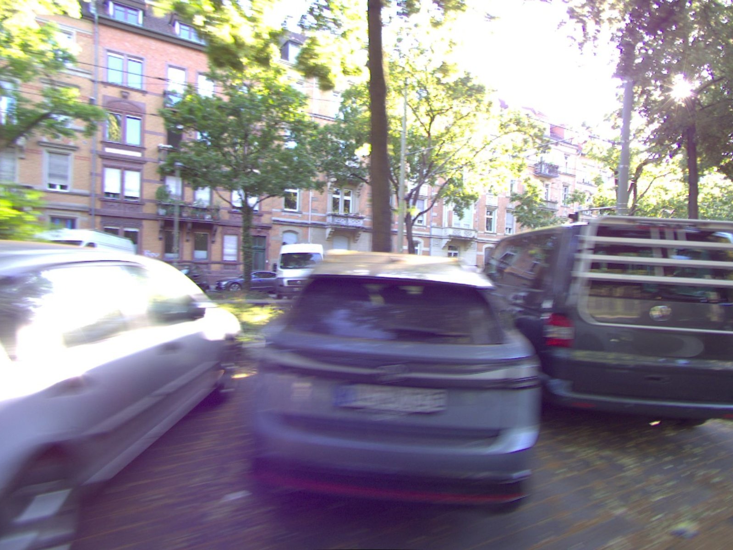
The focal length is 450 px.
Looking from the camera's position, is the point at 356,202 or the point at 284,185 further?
the point at 356,202

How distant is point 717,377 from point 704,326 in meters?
0.47

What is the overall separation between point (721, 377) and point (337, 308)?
350cm

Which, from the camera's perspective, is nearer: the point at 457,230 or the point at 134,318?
the point at 134,318

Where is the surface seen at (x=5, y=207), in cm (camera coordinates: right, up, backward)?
(-476, 85, -599)

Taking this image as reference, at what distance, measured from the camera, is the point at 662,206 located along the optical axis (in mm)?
32675

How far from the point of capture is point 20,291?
75.9 inches

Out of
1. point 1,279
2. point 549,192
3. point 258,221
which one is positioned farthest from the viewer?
point 549,192

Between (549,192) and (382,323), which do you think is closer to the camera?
(382,323)

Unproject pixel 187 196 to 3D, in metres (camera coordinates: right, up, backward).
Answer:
(-12.34, 5.21, -31.21)

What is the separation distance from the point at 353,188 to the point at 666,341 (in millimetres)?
34953

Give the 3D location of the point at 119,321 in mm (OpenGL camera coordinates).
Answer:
(-1509, -272, -2766)

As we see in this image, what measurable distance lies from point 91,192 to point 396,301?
3133 cm

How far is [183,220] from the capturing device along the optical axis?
31.1 meters

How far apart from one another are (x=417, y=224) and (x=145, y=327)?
39491 mm

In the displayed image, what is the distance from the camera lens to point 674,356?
12.5ft

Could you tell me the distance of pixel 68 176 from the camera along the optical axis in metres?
27.6

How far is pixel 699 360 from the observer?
3.83 m

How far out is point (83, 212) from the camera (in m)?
28.1

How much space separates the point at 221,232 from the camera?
1280 inches

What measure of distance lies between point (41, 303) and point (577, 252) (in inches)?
150

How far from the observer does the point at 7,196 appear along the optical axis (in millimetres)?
6176

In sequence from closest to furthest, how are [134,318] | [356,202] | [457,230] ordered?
[134,318]
[356,202]
[457,230]
